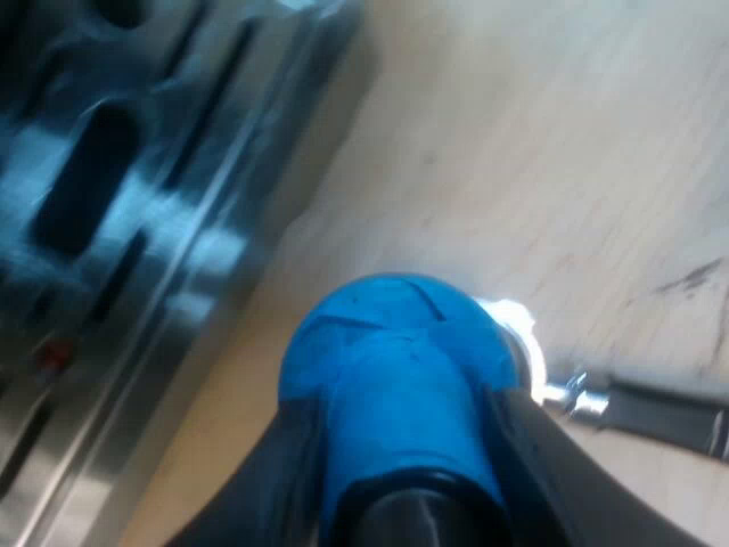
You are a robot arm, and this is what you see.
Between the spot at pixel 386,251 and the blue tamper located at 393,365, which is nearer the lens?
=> blue tamper located at 393,365
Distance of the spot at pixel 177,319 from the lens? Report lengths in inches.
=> 8.6
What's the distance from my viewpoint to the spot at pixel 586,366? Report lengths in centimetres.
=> 28.6
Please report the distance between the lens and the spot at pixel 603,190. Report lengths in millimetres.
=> 292
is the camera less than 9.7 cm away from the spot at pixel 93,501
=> no
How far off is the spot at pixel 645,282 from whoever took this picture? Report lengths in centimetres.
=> 29.2
